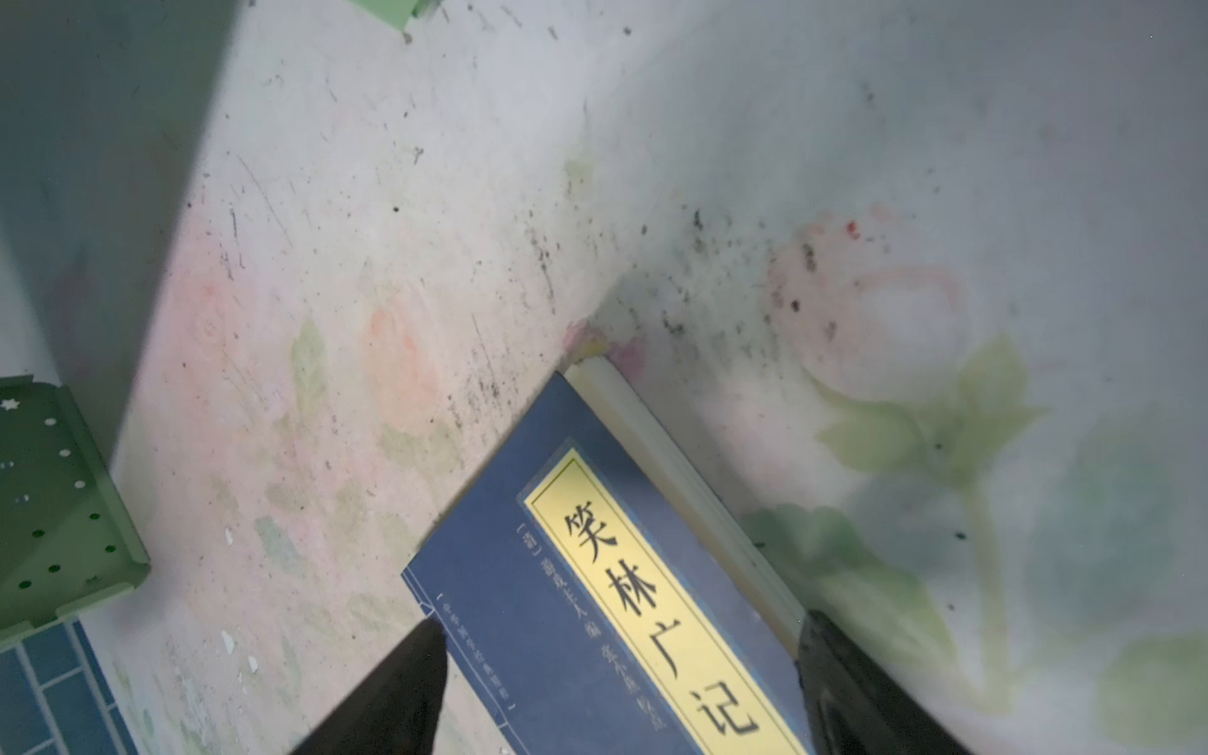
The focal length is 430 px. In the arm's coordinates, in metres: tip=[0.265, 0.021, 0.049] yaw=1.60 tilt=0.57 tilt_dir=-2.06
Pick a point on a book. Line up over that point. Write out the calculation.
Book: at (606, 599)
Going straight down, the gripper lands at: (640, 596)
Gap right in the picture ≈ -0.010 m
Gap up in the picture ≈ -0.005 m
Picture right, in the arm's axes = (cos(yaw), sin(yaw)) = (cos(1.60), sin(1.60)) = (-0.029, 1.000)
Picture up, in the arm's axes = (-sin(yaw), cos(yaw)) = (-1.000, -0.029)
Move = gap right * picture right + gap up * picture up = -0.010 * (-0.029, 1.000) + (-0.005) * (-1.000, -0.029) = (0.005, -0.010) m
Target = tip + move = (0.265, 0.021) + (0.005, -0.010) = (0.270, 0.011) m
Distance to move = sqrt(0.005^2 + (-0.010)^2) = 0.011 m
Lined up before moving (within 0.02 m)? 0.011 < 0.02, so yes
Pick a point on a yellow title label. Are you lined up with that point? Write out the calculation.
Yellow title label: at (723, 709)
Going straight down, the gripper lands at: (640, 596)
Gap right in the picture ≈ 0.022 m
Gap up in the picture ≈ -0.022 m
Picture right, in the arm's axes = (cos(yaw), sin(yaw)) = (cos(1.60), sin(1.60)) = (-0.029, 1.000)
Picture up, in the arm's axes = (-sin(yaw), cos(yaw)) = (-1.000, -0.029)
Move = gap right * picture right + gap up * picture up = 0.022 * (-0.029, 1.000) + (-0.022) * (-1.000, -0.029) = (0.021, 0.023) m
Target = tip + move = (0.265, 0.021) + (0.021, 0.023) = (0.286, 0.044) m
Distance to move = sqrt(0.021^2 + 0.023^2) = 0.031 m
Lined up (within 0.02 m)? 0.031 >= 0.02, so no
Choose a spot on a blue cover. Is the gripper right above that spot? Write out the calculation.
Blue cover: at (543, 674)
Going straight down, the gripper lands at: (640, 596)
Gap right in the picture ≈ -0.034 m
Gap up in the picture ≈ -0.039 m
Picture right, in the arm's axes = (cos(yaw), sin(yaw)) = (cos(1.60), sin(1.60)) = (-0.029, 1.000)
Picture up, in the arm's axes = (-sin(yaw), cos(yaw)) = (-1.000, -0.029)
Move = gap right * picture right + gap up * picture up = -0.034 * (-0.029, 1.000) + (-0.039) * (-1.000, -0.029) = (0.040, -0.033) m
Target = tip + move = (0.265, 0.021) + (0.040, -0.033) = (0.305, -0.012) m
Distance to move = sqrt(0.040^2 + (-0.033)^2) = 0.052 m
Lined up (within 0.02 m)? 0.052 >= 0.02, so no
